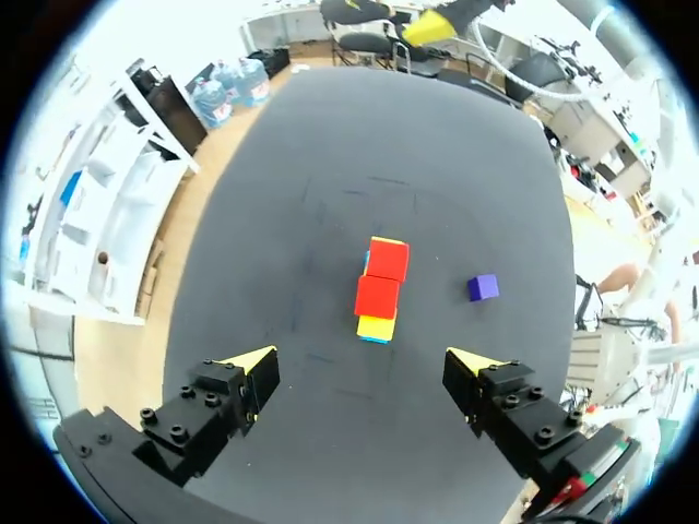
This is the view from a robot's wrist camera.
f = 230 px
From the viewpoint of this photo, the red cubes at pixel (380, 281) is 6.9 in away.
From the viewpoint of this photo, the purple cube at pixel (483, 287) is 10.2 in away.
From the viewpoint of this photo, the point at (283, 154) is 13.7 in away.
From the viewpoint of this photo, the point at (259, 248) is 12.1 in away.
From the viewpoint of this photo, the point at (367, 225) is 12.3 in away.
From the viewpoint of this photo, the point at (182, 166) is 41.9 in away.
